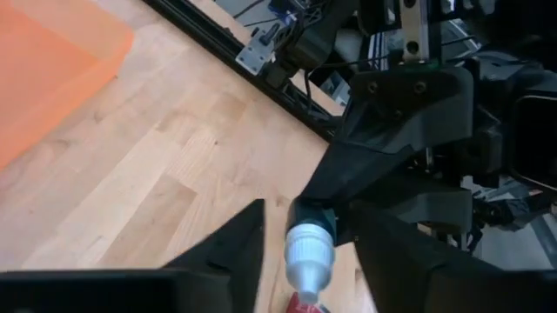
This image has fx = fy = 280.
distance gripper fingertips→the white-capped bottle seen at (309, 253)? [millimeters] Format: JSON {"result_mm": 23}
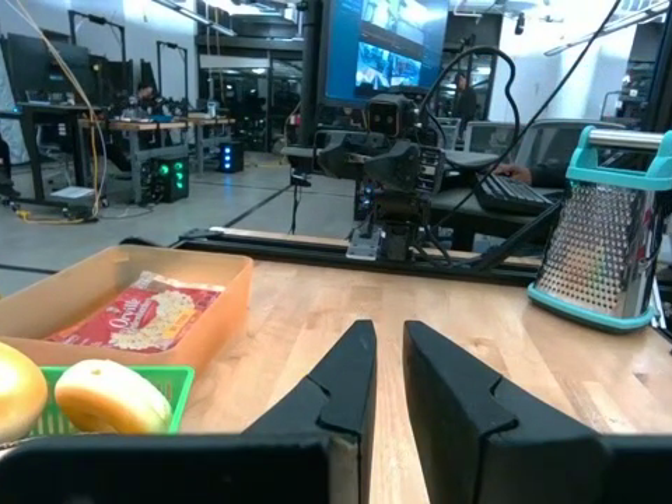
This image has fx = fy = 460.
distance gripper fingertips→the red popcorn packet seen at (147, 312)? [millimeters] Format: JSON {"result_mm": 415}
